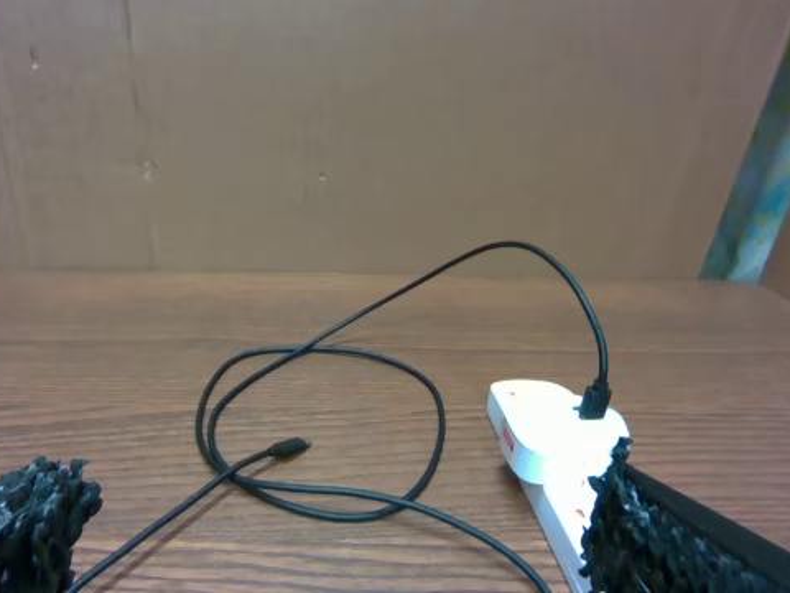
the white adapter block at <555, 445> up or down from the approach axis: down
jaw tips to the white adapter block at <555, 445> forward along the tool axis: 17 centimeters
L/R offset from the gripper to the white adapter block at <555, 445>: right by 12 centimeters
